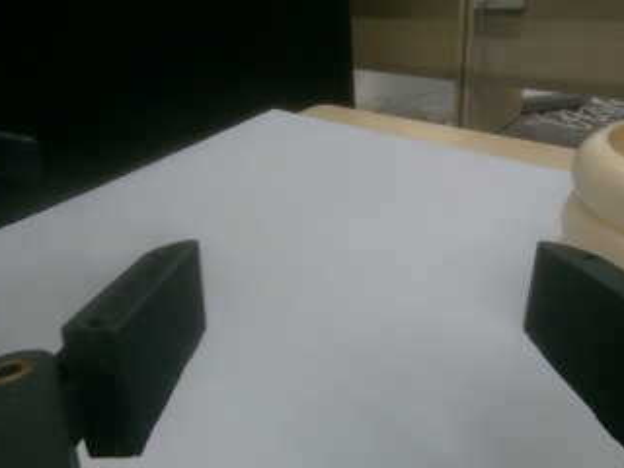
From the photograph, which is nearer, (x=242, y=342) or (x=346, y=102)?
(x=242, y=342)

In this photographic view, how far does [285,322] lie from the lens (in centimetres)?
28.5

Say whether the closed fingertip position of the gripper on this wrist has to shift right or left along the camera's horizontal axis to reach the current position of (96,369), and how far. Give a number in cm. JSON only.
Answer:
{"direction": "left", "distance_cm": 4.5}

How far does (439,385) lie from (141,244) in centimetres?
28.4

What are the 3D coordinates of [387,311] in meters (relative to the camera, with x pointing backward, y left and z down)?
(-0.280, -0.050, 0.051)

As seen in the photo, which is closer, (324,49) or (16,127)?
(16,127)

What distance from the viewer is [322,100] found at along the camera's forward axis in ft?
4.848

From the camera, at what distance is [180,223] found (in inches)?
16.20

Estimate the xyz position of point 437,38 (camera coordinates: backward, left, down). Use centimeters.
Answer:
(-165.2, -49.8, -77.4)

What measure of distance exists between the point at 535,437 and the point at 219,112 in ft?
3.705

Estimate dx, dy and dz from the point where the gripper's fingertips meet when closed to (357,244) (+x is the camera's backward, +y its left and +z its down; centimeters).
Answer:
(-23.2, -2.5, 0.2)

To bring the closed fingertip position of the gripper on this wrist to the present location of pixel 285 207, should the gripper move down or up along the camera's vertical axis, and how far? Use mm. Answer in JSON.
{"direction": "up", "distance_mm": 32}

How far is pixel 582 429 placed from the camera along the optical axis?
198 millimetres

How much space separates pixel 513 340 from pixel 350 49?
4.207ft

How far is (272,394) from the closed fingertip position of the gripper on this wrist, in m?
0.158

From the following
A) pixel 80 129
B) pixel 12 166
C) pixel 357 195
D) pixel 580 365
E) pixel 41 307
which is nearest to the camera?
pixel 580 365

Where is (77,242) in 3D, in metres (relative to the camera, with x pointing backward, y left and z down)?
(-0.405, 0.221, 0.008)

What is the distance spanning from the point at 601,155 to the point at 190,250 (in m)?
0.217

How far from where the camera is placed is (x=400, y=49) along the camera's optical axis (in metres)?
1.790

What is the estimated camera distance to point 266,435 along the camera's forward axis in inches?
8.71

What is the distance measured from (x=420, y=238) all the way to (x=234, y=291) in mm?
151

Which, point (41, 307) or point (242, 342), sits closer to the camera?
point (242, 342)

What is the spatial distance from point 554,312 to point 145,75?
3.404ft

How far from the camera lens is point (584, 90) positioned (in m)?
1.418

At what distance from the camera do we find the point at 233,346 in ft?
0.902

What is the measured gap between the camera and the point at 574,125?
1943mm

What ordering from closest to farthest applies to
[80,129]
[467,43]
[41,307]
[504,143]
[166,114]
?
[41,307]
[504,143]
[80,129]
[166,114]
[467,43]
